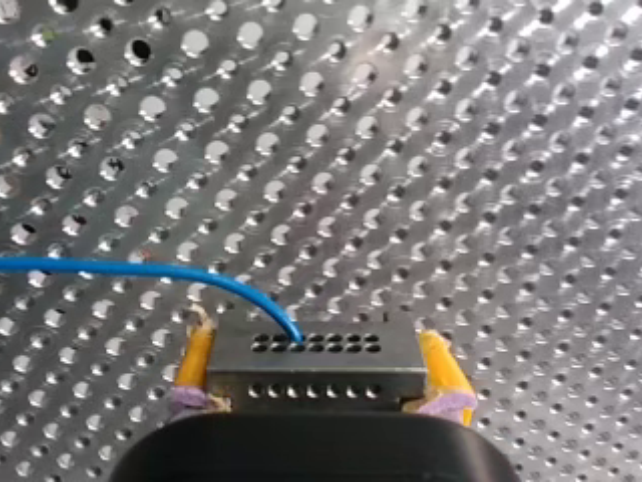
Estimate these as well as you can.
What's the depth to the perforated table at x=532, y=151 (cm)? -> 24.3cm.
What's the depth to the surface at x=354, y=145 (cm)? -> 23.0cm.
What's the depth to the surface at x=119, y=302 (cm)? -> 24.2cm.
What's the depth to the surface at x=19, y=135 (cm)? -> 21.0cm.
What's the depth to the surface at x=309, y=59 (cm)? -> 21.4cm.
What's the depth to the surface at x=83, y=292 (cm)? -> 23.9cm.
